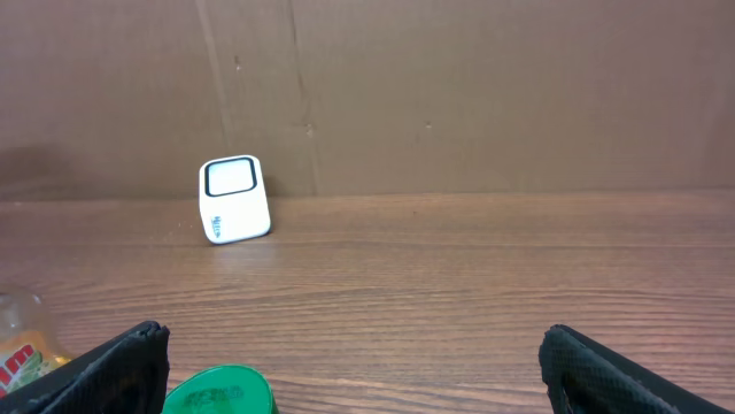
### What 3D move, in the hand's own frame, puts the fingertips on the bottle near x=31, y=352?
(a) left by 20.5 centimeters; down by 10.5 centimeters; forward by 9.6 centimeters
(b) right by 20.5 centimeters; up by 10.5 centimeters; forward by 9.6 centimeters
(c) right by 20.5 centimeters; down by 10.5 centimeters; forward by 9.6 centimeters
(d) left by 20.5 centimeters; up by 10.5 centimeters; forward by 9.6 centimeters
a

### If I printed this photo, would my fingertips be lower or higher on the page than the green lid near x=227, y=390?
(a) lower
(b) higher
b

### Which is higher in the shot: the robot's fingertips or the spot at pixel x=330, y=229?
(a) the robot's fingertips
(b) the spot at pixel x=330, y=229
b

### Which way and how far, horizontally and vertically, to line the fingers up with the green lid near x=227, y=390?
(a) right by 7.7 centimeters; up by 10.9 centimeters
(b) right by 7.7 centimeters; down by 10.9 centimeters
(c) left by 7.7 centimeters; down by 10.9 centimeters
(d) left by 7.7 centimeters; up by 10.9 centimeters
c

